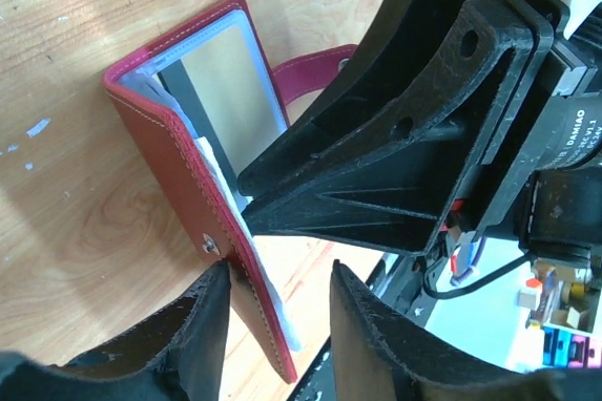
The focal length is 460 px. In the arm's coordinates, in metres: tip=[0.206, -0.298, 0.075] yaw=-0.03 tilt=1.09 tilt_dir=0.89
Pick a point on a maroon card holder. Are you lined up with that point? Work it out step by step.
Maroon card holder: at (172, 161)
Spot straight below the gripper: (157, 245)
Error right in the image ≈ -0.020 m (measured parallel to the ground, though from here the point appears right of the landing spot)
Error up in the image ≈ 0.035 m
Image right, in the arm's axes = (cos(yaw), sin(yaw)) = (cos(-0.03), sin(-0.03)) = (1.000, -0.030)
Image up, in the arm's axes = (-sin(yaw), cos(yaw)) = (0.030, 1.000)
Move = error right × image right + error up × image up = -0.020 × (1.000, -0.030) + 0.035 × (0.030, 1.000) = (-0.019, 0.036) m
New position = tip + move = (0.206, -0.298) + (-0.019, 0.036) = (0.187, -0.262) m
Length of the move = √((-0.019)² + 0.036²) = 0.041 m
Lined up (within 0.02 m)? 0.041 ≥ 0.02, so no
